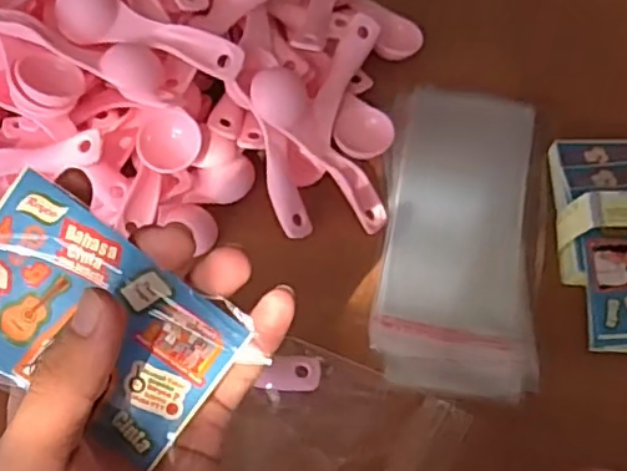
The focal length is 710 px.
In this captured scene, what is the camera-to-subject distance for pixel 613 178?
456 millimetres

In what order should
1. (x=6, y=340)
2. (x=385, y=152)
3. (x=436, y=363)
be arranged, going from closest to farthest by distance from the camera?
(x=6, y=340), (x=436, y=363), (x=385, y=152)

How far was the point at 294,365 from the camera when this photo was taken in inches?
14.93

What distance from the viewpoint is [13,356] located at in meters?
0.216

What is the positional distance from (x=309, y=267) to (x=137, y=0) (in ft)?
0.597

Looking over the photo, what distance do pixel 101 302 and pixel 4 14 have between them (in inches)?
10.50

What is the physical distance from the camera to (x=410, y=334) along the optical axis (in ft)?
1.310

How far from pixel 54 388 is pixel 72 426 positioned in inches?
0.48

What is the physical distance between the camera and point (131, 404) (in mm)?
221

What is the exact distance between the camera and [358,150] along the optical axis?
463mm

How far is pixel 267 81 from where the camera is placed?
0.434m

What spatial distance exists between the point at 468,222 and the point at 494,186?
3.2cm

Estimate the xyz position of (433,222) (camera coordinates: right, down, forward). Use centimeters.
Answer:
(6.7, -0.5, 44.3)

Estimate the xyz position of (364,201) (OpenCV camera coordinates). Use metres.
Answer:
(0.027, -0.018, 0.441)

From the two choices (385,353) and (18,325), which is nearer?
(18,325)

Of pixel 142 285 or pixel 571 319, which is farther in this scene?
pixel 571 319

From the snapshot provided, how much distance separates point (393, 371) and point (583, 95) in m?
0.245

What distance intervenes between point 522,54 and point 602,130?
0.078 m

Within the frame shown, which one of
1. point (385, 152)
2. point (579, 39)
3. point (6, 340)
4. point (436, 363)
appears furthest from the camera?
point (579, 39)

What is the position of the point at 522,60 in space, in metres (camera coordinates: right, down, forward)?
(0.137, -0.113, 0.541)

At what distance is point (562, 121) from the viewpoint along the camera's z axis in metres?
0.512

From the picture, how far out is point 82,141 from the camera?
0.393 metres

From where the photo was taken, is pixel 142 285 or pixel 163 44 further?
pixel 163 44
